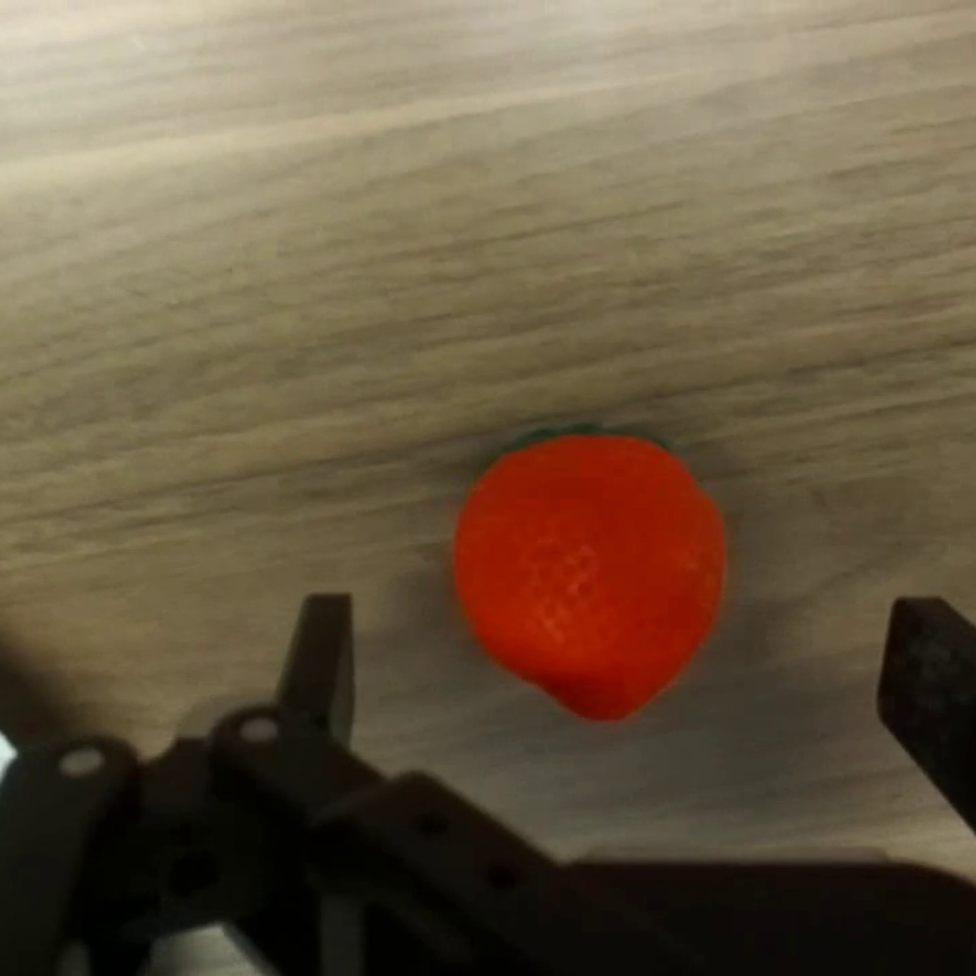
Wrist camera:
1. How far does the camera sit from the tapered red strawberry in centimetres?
15.2 cm
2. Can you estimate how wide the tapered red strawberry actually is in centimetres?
4.4 cm
